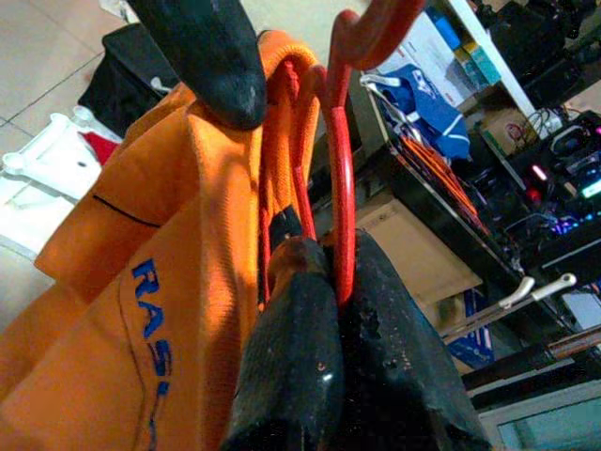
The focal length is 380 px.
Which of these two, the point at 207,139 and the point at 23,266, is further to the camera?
the point at 23,266

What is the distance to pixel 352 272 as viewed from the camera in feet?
0.235

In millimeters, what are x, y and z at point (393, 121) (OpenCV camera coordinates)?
(241, -249, 952)

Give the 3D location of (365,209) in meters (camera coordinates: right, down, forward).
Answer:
(0.173, -0.027, 0.970)

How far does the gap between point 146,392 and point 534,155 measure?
140.2cm

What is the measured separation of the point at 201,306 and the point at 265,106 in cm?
7.3

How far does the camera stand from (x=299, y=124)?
13.5 cm

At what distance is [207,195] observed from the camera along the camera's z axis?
0.387 ft

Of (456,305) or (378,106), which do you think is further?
(456,305)

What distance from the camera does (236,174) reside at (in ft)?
0.417

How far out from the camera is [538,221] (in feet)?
3.695

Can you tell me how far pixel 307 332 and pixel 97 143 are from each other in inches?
44.53

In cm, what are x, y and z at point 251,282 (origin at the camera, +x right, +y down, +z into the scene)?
(-1.4, 1.8, 11.0)

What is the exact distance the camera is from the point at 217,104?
0.125 meters

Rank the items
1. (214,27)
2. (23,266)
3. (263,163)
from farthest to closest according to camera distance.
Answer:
(23,266) → (263,163) → (214,27)

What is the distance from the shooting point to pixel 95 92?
114.9 centimetres

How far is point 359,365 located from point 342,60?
2.16 inches

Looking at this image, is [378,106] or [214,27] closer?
[214,27]

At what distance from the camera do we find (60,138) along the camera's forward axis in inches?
38.49

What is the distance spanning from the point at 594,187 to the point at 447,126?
473mm

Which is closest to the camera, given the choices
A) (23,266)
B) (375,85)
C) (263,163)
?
(263,163)

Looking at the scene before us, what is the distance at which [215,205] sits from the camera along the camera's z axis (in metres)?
0.116

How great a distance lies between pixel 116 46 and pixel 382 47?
1.271 m
